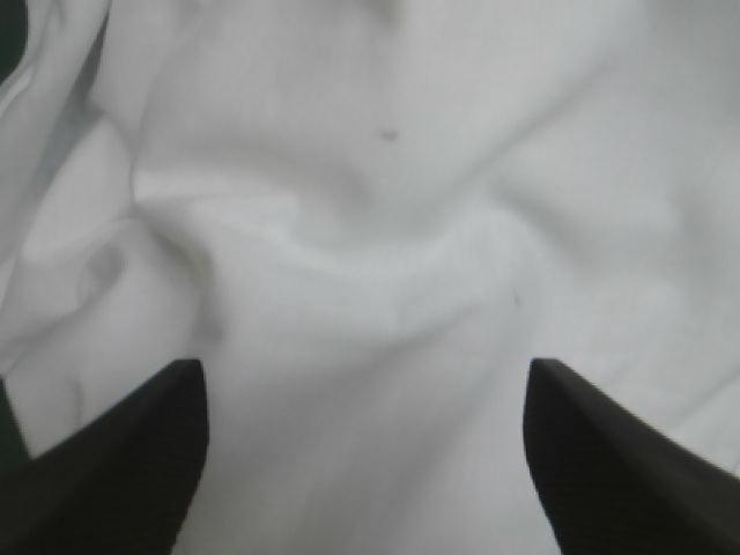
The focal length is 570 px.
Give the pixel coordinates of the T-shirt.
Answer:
(370, 207)

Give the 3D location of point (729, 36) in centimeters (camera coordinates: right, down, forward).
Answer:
(11.9, -7.0, 18.9)

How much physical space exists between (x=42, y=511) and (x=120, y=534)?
0.019 metres

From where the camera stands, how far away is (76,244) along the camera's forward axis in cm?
19.8

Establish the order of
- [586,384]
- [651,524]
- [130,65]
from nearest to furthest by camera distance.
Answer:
[651,524], [586,384], [130,65]

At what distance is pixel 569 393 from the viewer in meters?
0.099

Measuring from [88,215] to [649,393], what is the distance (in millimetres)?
211

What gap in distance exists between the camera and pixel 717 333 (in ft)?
0.682

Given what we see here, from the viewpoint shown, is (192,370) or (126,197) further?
(126,197)

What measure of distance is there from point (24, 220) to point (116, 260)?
0.125ft

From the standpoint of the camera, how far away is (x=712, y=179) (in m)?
0.197

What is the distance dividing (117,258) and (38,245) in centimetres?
2.9

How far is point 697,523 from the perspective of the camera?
2.51 inches

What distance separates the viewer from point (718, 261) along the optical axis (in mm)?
202

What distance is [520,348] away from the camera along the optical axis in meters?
0.190

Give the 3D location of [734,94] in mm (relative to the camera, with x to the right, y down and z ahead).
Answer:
(124, -52, 193)

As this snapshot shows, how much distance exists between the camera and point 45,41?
0.621 feet

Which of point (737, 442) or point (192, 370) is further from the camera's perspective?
point (737, 442)
